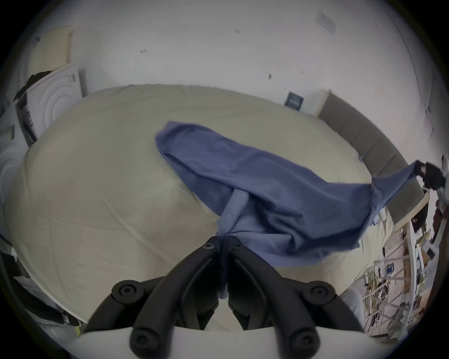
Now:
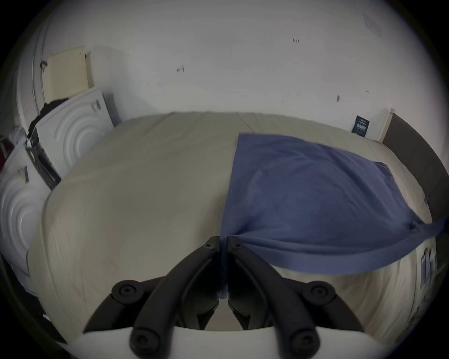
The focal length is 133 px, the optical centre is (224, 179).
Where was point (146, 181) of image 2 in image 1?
[110, 115]
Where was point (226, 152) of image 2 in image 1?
[160, 101]
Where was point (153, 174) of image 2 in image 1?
[115, 112]
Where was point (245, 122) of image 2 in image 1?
[182, 89]
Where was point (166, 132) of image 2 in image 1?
[125, 95]
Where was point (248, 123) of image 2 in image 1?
[183, 89]
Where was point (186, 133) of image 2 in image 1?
[139, 94]
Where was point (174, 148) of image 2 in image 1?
[129, 101]
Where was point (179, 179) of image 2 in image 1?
[130, 112]
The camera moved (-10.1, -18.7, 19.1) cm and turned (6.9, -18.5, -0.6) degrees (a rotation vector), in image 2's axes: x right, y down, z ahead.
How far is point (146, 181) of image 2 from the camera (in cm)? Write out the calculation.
Same point in image 1: (110, 115)
Lens distortion: too large to triangulate
Depth by eye ≈ 26.3 cm
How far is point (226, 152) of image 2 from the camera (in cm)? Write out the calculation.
Same point in image 1: (160, 101)
Lens distortion: too large to triangulate
Depth by eye ≈ 33.1 cm
